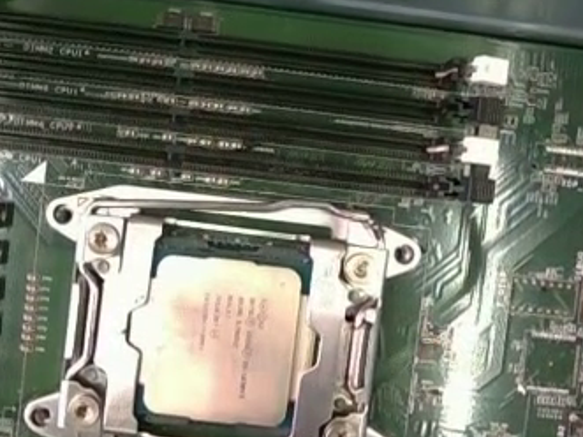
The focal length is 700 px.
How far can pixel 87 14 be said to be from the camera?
0.620 feet

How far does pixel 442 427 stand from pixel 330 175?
0.078 meters

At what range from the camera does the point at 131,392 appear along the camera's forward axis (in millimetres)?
186

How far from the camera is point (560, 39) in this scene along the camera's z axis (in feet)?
0.656

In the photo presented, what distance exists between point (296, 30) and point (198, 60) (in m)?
0.028

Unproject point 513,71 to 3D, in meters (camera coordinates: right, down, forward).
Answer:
(0.062, -0.041, 0.201)

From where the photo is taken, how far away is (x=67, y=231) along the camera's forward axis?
0.188 metres

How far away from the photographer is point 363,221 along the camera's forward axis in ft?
0.631

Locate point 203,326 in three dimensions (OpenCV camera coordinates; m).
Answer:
(-0.024, 0.029, 0.186)

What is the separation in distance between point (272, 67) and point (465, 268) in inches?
3.08

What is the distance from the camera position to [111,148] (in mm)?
190

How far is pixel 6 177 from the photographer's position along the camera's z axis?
188 mm

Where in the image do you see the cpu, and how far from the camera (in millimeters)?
(212, 346), 186 millimeters

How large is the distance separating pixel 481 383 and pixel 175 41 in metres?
0.129

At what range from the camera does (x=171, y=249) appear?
0.616ft
